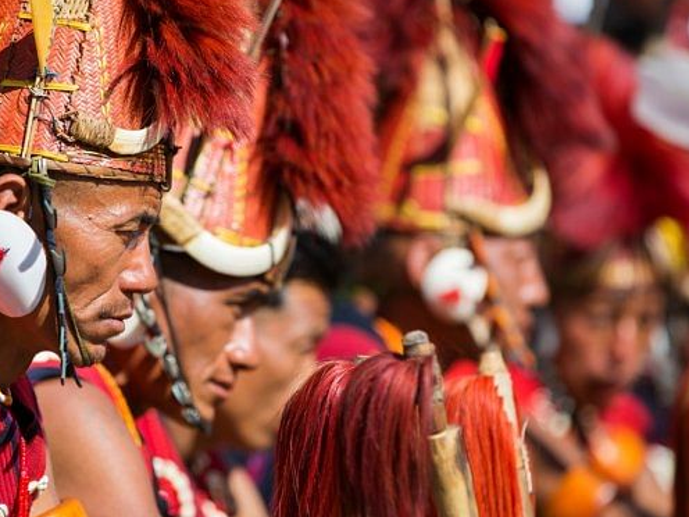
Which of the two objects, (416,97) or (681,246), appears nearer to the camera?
(416,97)

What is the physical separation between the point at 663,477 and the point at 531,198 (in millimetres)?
3142

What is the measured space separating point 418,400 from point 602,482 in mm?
7533

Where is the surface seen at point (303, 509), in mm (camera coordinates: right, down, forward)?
(-71, 434, 5808)

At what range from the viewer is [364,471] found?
561 centimetres

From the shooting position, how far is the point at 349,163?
27.5 ft

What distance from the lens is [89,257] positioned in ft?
19.9

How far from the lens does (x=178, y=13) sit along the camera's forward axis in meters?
6.20

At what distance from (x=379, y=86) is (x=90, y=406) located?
3893 millimetres

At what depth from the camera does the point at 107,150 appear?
6.07 meters

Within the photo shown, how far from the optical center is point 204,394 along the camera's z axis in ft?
27.3

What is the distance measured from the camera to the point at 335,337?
37.9ft

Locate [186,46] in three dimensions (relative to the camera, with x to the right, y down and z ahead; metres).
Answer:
(-0.29, -0.39, 6.15)

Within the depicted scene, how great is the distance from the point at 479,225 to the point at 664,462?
3999 mm

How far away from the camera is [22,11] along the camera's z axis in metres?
6.04

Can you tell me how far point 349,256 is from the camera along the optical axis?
33.4ft

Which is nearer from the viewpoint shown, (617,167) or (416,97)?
(416,97)

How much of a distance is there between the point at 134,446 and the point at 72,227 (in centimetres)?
140

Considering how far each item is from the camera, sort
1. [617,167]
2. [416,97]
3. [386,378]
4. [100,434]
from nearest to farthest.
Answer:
[386,378] < [100,434] < [416,97] < [617,167]

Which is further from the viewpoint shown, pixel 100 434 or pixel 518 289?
pixel 518 289

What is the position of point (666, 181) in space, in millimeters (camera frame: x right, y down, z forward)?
(1329, -319, 13872)

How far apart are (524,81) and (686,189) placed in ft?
7.41

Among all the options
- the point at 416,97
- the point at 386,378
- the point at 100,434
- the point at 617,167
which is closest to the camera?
the point at 386,378
